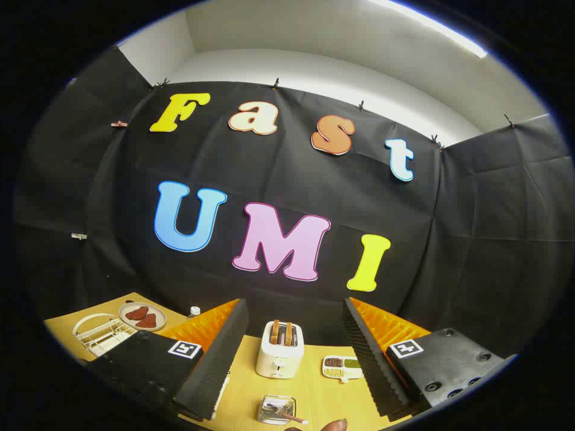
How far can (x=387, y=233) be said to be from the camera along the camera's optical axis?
0.83m

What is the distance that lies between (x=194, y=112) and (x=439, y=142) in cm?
157.8

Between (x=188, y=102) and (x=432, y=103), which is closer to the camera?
(x=188, y=102)

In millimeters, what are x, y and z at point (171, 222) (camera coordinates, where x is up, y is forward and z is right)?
(-28, 737, -497)

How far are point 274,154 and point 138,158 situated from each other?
0.72m

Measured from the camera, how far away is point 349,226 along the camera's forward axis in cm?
81.3

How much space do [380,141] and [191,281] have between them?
1.20 meters

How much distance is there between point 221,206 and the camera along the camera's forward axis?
76.8 centimetres

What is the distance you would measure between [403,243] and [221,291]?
0.88 m

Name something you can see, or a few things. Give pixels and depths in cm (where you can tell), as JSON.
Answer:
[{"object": "counter", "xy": [247, 395]}, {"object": "spoon basket", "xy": [272, 415]}, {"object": "toaster", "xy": [280, 352], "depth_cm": 39.4}, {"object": "plate", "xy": [142, 315]}, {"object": "white dish rack", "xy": [102, 334]}]

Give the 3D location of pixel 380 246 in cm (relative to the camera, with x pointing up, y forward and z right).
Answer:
(-16.3, 82.0, 42.6)

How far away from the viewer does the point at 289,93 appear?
0.88m

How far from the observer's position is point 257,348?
56.0cm

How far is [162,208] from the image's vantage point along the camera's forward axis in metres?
0.74

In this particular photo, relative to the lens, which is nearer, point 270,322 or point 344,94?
point 270,322

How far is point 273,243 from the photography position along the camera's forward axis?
0.77 metres

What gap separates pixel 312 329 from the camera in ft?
2.44

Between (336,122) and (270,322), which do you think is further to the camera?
(336,122)
